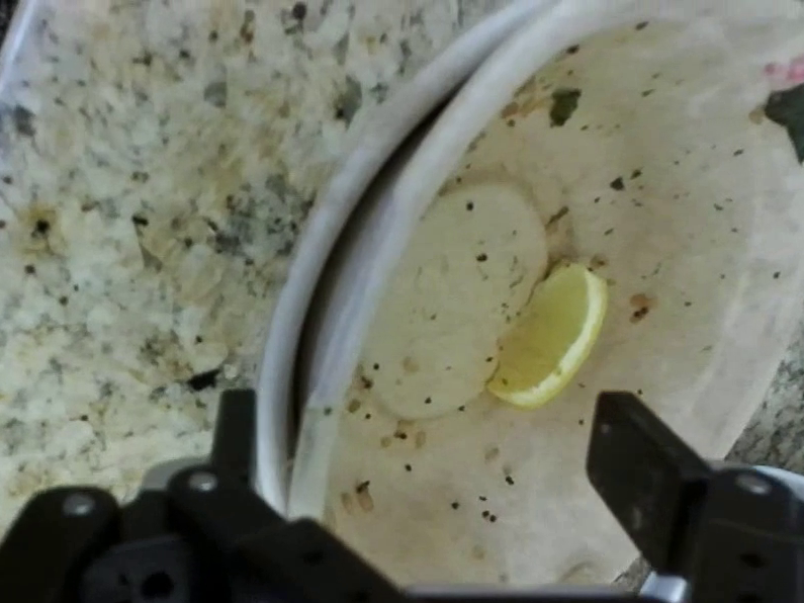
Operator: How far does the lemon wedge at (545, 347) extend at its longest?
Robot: I'd put the lemon wedge at (545, 347) at 5.5 cm.
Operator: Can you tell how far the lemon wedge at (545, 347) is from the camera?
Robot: Somewhere near 26.8 cm.
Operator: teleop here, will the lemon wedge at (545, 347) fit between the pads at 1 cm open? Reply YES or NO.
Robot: NO.
